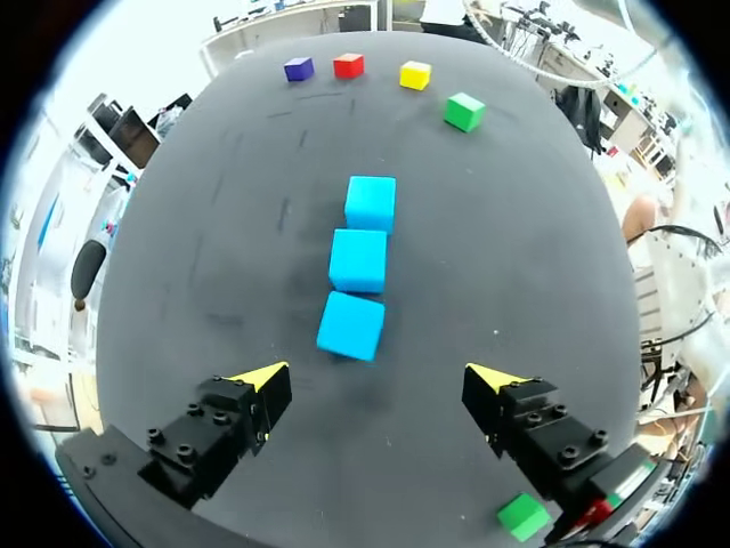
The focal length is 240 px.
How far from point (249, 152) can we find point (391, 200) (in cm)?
17.5

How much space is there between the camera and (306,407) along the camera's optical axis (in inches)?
5.35

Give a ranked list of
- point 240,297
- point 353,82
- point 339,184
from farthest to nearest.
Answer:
point 353,82, point 339,184, point 240,297

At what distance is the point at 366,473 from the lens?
121 millimetres

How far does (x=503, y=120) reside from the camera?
0.711ft

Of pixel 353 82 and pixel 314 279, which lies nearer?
pixel 314 279

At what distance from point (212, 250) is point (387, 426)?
19.1 cm

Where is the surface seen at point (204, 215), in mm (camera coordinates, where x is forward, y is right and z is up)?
(179, -162, 61)

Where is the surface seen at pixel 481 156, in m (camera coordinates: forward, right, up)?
(0.194, 0.102, 0.118)

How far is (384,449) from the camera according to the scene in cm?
12.7

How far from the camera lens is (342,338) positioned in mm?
121

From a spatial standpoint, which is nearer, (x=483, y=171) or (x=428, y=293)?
(x=428, y=293)

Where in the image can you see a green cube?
(525, 515)

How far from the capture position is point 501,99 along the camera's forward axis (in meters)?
0.234

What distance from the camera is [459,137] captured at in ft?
0.662

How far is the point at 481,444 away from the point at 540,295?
119 mm

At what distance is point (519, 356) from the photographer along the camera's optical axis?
14.2cm

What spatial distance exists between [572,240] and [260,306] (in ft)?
0.893
